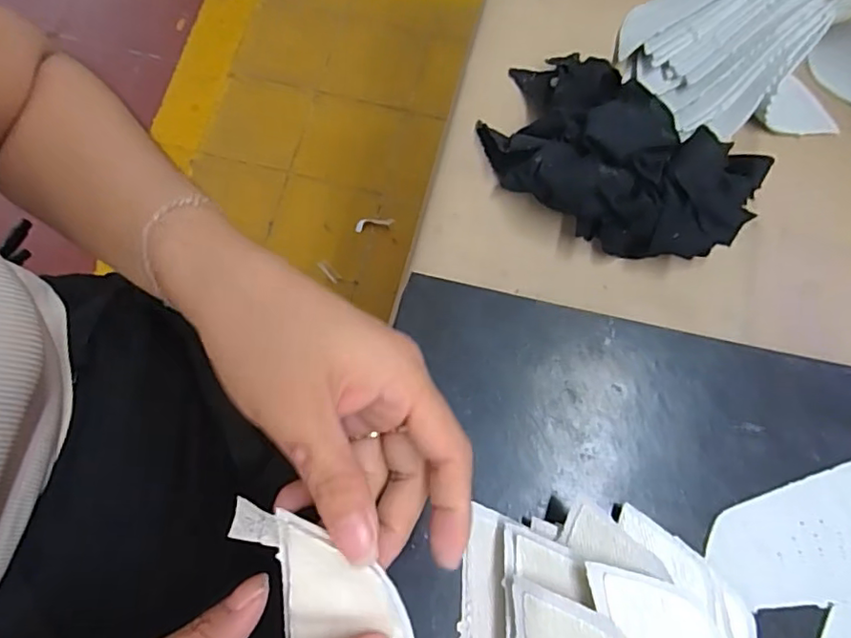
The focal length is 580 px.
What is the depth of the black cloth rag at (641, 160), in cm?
30.9
